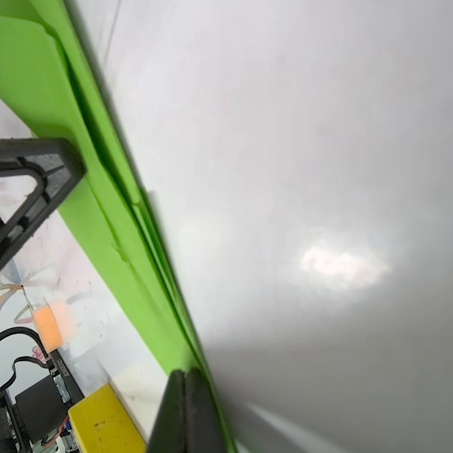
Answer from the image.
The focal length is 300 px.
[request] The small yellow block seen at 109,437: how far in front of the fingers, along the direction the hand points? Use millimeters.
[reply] 45 millimeters
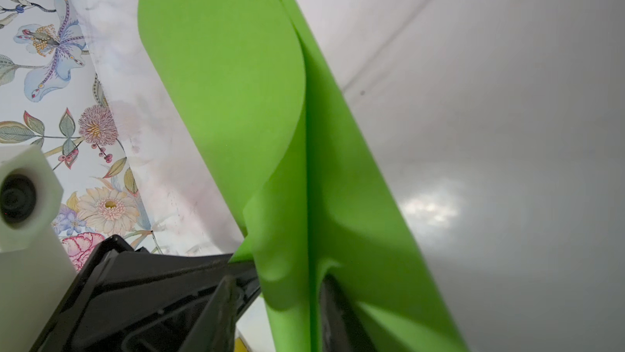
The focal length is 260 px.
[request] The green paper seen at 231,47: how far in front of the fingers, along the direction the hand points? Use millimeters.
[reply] 33 millimeters
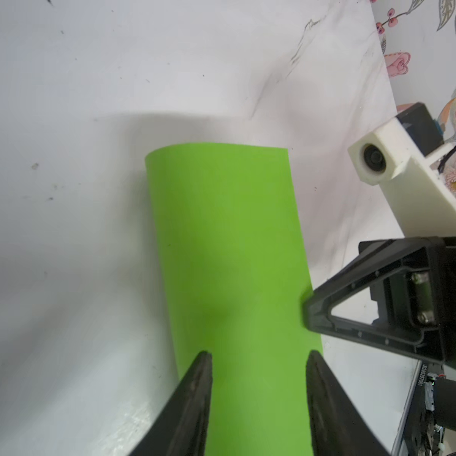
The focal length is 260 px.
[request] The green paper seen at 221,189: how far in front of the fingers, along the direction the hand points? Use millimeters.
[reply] 56 millimeters
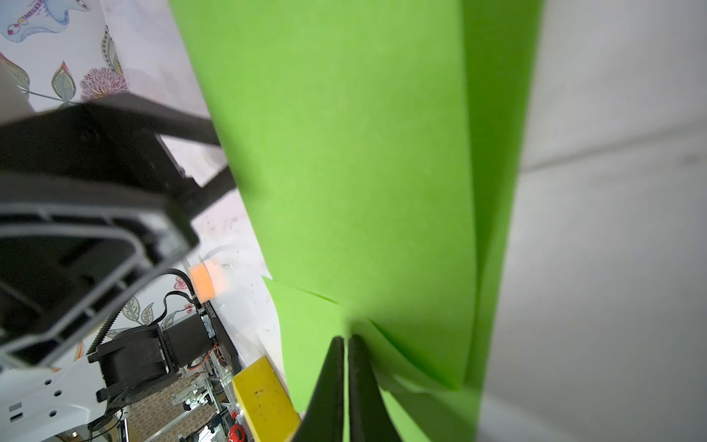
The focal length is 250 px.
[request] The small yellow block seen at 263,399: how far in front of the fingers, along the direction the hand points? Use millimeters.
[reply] 50 millimeters
